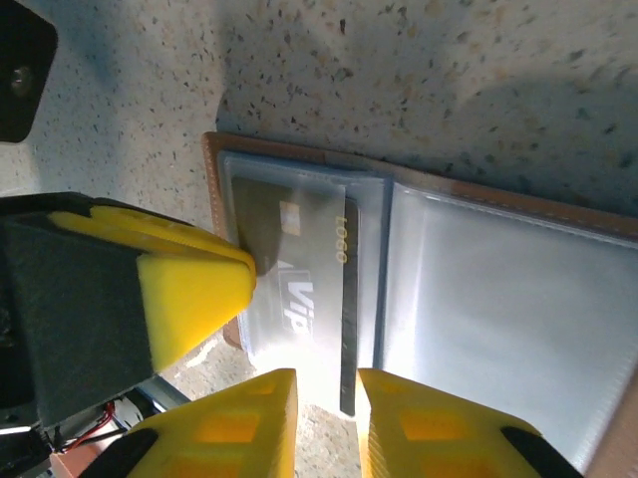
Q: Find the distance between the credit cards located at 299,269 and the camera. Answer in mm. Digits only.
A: 134
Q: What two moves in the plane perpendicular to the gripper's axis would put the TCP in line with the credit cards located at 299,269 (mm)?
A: 9 left, then 5 up
